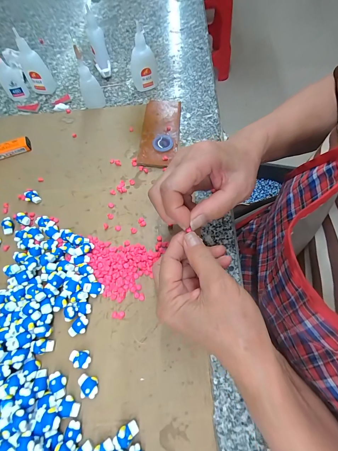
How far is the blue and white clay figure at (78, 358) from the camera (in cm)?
21.5
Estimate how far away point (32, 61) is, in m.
0.356
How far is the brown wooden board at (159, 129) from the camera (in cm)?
34.2
